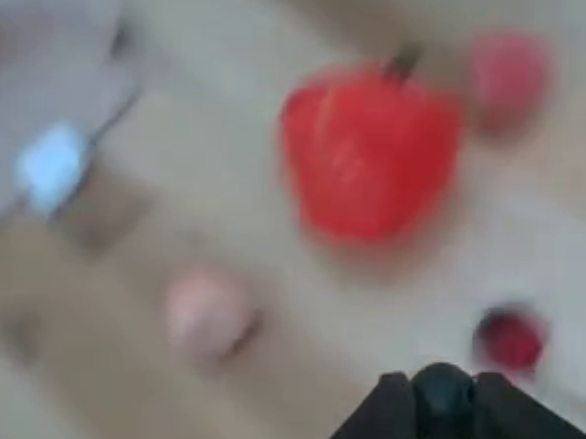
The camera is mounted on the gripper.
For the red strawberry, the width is 5.7cm.
